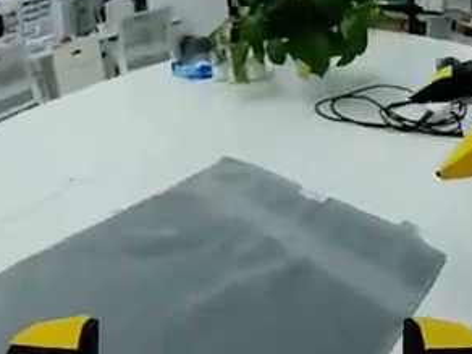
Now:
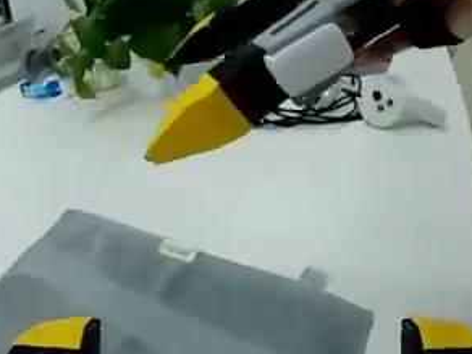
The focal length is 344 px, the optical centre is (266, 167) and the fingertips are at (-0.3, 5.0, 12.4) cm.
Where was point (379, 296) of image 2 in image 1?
[454, 247]
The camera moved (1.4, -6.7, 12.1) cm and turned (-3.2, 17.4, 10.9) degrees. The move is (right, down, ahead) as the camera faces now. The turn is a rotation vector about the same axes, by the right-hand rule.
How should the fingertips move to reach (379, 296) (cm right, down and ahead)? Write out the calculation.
In image 1: (454, 247)
Lens distortion: significant, but it mostly cancels in the depth
With the camera's turn undone = (454, 247) rotated by (3.2, -17.4, -10.9) degrees = (342, 196)
Disparity in y = 196 - 296 = -100 px
Pixels from centre = 196 - 167 = 29 px
Depth = (focal length * move down - pixels from centre * move ahead) / disparity = (344 * (-6.7) - 29 * 12.1) / (-100) = (-2304.8 - 350.9) / (-100) = -2655.7 / (-100) = 26.6 cm
Right of the camera: about 9.6 cm
Down from the camera: about 10.9 cm
From the fingertips = (right, down, depth) - fingertips = (9.6, 10.9, 26.6) - (-0.3, 5.0, 12.4) = (9.9, 5.9, 14.2) cm
Between the fingers? no
